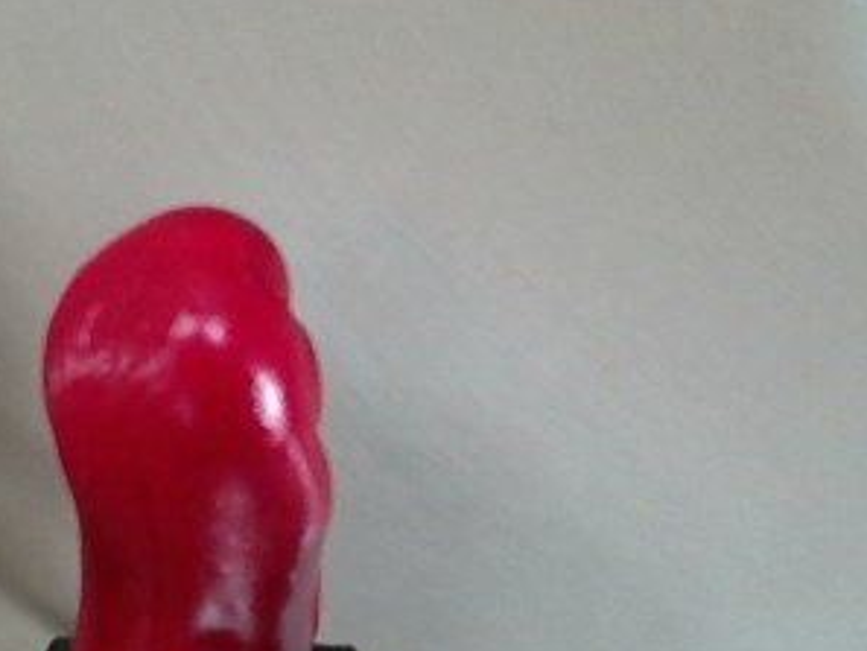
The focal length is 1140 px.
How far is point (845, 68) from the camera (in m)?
0.276
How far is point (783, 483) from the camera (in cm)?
30.7
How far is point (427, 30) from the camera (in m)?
0.246
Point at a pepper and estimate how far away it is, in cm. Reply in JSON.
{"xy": [182, 378], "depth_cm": 11.0}
